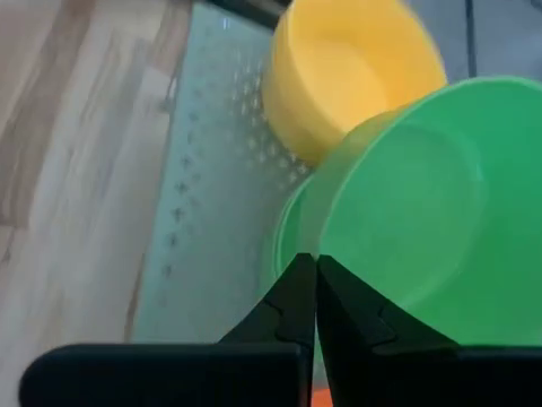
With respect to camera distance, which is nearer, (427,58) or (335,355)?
(335,355)

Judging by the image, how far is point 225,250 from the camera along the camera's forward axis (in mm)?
216

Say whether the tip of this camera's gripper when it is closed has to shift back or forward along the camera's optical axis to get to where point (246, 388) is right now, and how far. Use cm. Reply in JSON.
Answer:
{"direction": "back", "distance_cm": 7.3}

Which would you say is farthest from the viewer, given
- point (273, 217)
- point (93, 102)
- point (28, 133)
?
point (93, 102)

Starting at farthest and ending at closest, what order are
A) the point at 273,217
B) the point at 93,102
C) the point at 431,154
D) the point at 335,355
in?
the point at 93,102 → the point at 273,217 → the point at 431,154 → the point at 335,355

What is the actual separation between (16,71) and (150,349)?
377mm

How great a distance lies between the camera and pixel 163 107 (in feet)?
1.21

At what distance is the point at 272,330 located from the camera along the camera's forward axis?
6.2 cm

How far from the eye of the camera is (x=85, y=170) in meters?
0.33

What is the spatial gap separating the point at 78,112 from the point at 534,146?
1.131 ft

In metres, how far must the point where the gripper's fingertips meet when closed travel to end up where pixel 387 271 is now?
0.06

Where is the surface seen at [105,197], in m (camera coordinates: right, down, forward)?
(-0.146, -0.005, 0.326)

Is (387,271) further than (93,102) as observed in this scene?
No

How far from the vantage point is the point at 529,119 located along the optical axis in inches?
5.31

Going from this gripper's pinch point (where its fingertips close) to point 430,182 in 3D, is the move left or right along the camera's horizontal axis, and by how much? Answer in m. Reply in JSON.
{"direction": "right", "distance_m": 0.055}

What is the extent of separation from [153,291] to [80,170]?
0.18 metres

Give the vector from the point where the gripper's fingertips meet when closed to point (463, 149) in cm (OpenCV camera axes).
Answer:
(6.8, -4.2, 4.4)

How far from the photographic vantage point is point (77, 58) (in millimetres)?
347

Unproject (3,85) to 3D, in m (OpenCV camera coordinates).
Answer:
(-0.227, -0.100, 0.315)

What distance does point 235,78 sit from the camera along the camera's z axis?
25.0cm

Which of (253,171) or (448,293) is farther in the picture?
(253,171)

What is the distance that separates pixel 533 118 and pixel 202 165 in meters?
0.17

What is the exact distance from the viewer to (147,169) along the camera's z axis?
348 mm

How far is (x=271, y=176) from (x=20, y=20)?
0.28 m

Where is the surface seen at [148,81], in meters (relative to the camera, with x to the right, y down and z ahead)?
(-0.122, -0.121, 0.369)

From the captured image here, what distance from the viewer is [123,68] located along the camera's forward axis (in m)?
0.36

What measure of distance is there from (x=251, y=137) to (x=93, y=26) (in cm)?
23.7
